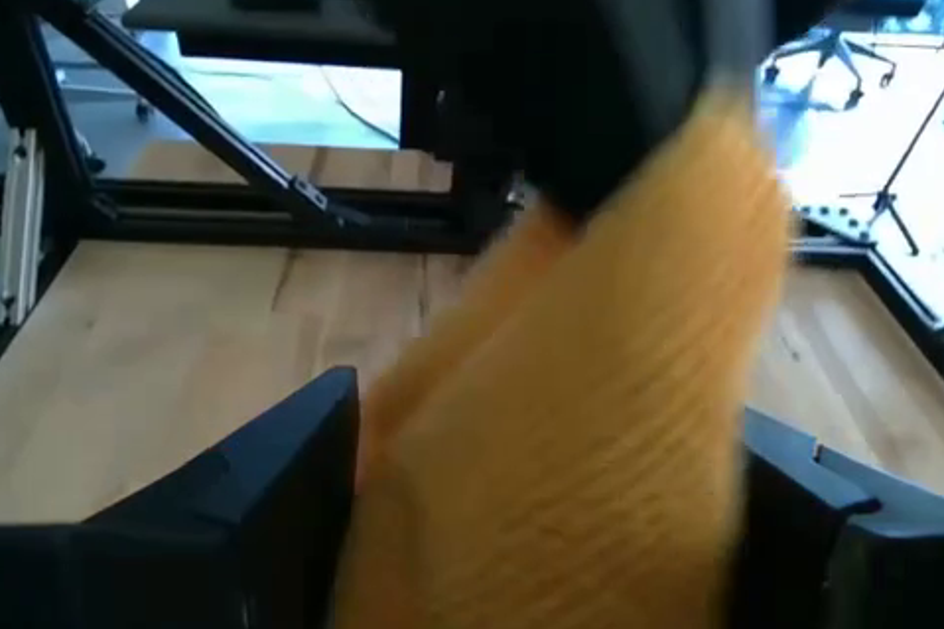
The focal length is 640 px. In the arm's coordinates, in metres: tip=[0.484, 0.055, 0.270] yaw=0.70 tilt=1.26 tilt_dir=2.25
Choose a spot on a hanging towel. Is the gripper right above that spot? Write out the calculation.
Hanging towel: pixel (590, 401)
Going straight down, the gripper lands at: (504, 391)
Error right in the image ~ 0.004 m
Error up in the image ~ -0.028 m
Image right, in the arm's axes = (cos(yaw), sin(yaw)) = (cos(0.70), sin(0.70)) = (0.765, 0.644)
Image up, in the arm's axes = (-sin(yaw), cos(yaw)) = (-0.644, 0.765)
Move = error right * image right + error up * image up = 0.004 * (0.765, 0.644) + (-0.028) * (-0.644, 0.765) = (0.021, -0.019) m
New position = tip + move = (0.484, 0.055) + (0.021, -0.019) = (0.505, 0.036) m
Distance to move = sqrt(0.021**2 + (-0.019)**2) = 0.028 m
Lined up (within 0.02 m)? 0.028 >= 0.02, so no
